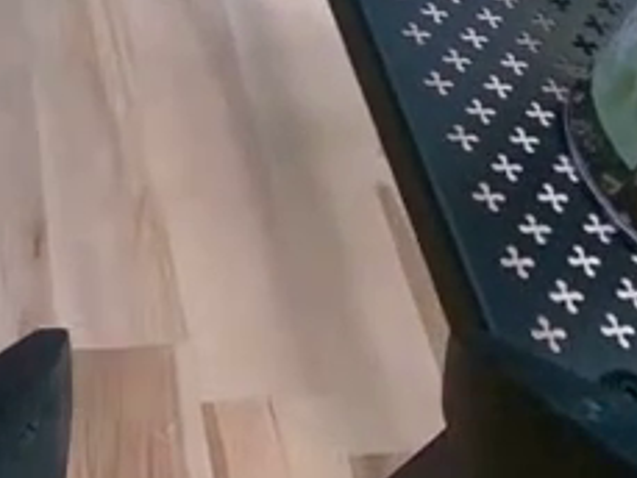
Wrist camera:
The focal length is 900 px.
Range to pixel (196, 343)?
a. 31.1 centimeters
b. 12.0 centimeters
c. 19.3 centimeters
a
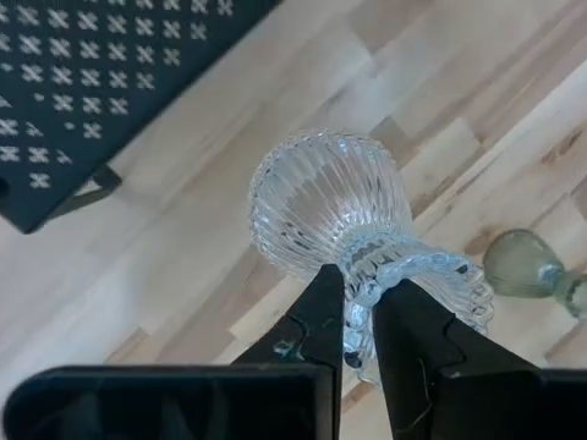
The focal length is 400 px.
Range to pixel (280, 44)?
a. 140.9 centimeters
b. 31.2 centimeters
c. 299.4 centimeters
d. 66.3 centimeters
b
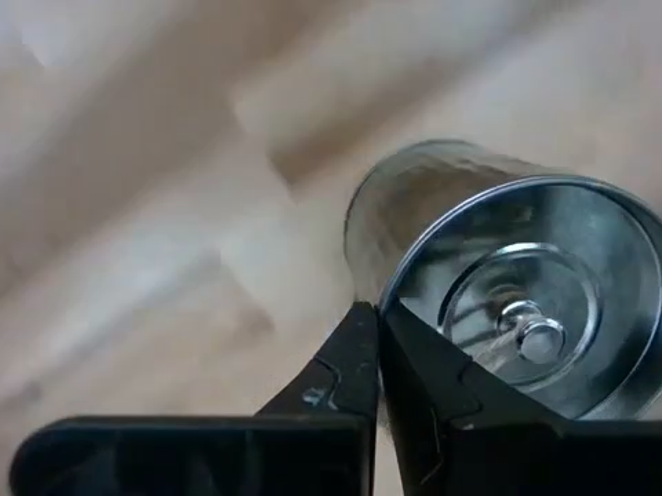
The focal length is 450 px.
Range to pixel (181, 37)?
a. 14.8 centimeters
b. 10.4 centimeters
a
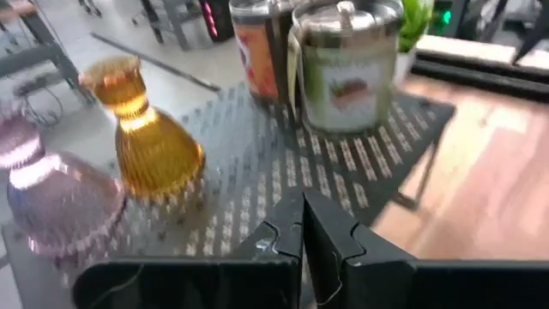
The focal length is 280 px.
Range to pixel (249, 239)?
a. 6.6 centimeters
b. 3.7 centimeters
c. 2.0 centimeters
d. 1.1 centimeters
a
